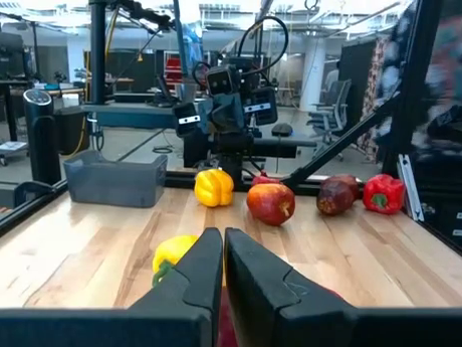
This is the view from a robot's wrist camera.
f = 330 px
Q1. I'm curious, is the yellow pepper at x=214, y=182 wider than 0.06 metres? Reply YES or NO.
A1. YES.

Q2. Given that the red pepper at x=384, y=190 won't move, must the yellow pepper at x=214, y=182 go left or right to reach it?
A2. Right.

